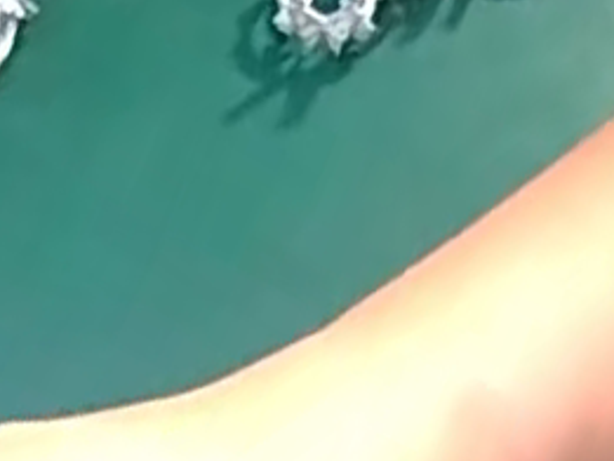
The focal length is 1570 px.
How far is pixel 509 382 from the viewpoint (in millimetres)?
231

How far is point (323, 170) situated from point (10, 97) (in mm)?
71

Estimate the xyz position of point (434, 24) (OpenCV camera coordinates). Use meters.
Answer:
(0.030, -0.048, 0.362)

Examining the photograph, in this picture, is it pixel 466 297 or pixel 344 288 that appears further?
pixel 344 288

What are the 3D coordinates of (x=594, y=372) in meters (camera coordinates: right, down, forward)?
(0.043, 0.021, 0.235)

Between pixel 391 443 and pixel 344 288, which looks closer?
pixel 391 443

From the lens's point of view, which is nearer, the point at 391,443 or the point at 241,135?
the point at 391,443

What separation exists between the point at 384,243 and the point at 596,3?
0.086 metres

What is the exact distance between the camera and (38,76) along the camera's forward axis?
34.8 centimetres

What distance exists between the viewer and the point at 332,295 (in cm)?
32.8

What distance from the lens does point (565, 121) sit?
1.159 ft

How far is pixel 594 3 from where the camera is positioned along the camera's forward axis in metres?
0.372

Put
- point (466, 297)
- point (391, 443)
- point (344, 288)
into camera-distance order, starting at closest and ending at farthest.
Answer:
point (391, 443), point (466, 297), point (344, 288)

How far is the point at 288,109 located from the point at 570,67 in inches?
2.62

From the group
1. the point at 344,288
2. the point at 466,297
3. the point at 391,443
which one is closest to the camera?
the point at 391,443

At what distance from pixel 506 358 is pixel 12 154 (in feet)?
0.479

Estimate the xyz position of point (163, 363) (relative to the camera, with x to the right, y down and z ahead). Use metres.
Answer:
(-0.029, 0.027, 0.318)

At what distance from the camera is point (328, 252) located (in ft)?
1.091

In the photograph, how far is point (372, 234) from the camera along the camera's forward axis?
1.100 ft

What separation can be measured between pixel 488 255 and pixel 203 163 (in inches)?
3.97

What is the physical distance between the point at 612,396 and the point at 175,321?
0.367 feet

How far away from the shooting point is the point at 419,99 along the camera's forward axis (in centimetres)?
35.2

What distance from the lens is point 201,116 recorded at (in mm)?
349
